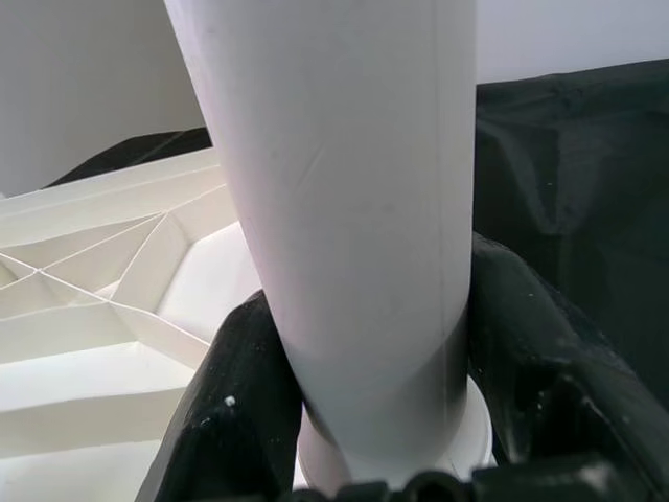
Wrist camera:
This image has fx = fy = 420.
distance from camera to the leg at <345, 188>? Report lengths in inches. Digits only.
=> 2
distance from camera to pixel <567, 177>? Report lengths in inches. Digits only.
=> 16
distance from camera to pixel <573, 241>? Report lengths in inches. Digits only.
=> 12
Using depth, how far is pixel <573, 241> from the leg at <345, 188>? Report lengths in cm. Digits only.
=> 31
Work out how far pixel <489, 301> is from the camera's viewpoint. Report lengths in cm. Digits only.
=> 7
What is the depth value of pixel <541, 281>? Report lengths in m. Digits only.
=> 0.07
